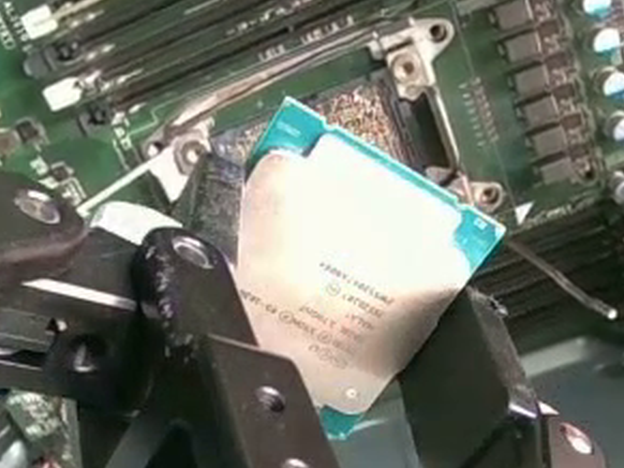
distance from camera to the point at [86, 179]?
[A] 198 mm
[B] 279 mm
B
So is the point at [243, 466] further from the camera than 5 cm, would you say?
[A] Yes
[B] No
A
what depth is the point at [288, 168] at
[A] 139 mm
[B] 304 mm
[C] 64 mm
A
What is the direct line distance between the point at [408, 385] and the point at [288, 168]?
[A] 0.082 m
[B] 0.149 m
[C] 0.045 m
C
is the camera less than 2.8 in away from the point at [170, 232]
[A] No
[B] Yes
A
